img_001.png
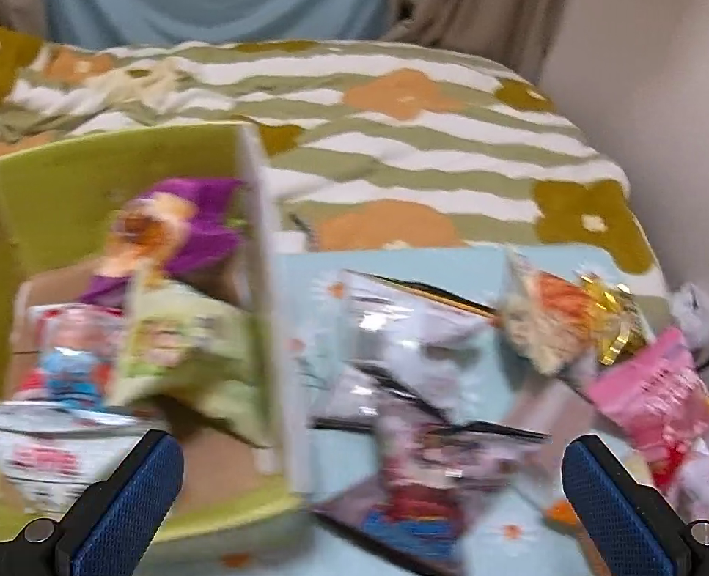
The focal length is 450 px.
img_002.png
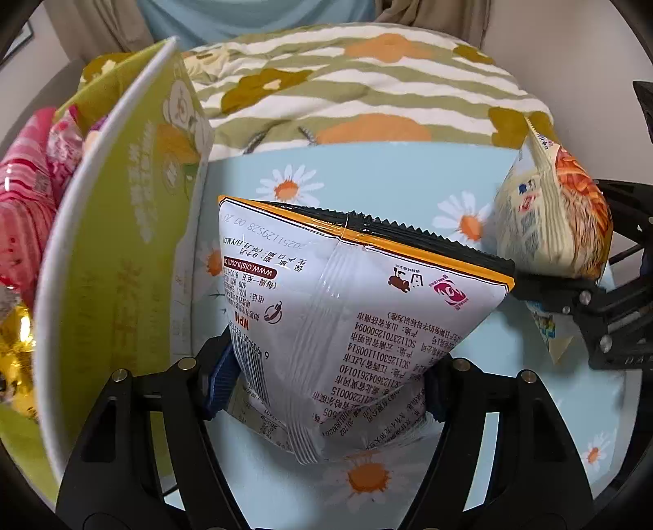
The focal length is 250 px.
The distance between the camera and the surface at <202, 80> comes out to 601 millimetres.
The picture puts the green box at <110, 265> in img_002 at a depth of 76 millimetres.
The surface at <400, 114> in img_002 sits 470 millimetres from the camera.
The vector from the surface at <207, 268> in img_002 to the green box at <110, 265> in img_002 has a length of 89 millimetres.
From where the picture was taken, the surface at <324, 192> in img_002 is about 181 millimetres away.
